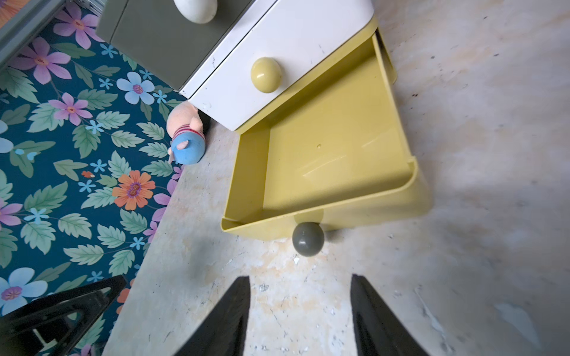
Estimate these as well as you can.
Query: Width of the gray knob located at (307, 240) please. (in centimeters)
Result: 2.8 cm
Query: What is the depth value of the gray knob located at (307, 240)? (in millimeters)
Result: 167 mm
